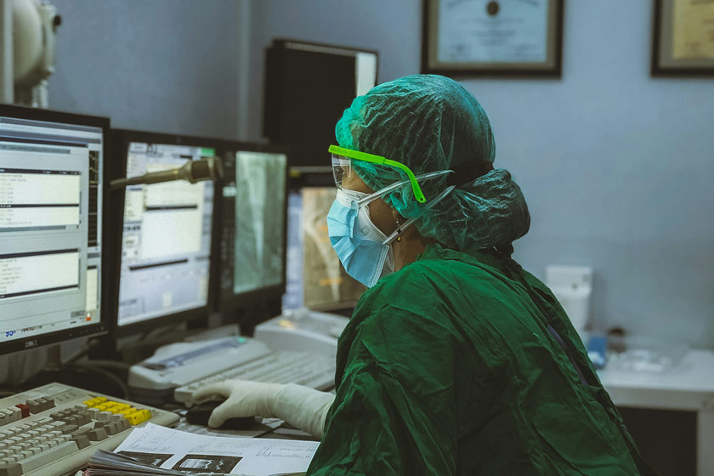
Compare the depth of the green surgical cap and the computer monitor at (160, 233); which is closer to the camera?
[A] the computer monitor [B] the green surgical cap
[B] the green surgical cap
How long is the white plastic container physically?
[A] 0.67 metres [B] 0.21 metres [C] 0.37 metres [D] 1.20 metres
[B] 0.21 metres
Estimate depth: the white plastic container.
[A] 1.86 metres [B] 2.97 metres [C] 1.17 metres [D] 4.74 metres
[B] 2.97 metres
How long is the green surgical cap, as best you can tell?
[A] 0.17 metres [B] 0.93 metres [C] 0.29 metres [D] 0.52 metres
[C] 0.29 metres
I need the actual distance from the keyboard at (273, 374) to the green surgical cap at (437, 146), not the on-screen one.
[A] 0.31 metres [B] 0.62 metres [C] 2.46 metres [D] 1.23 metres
[B] 0.62 metres
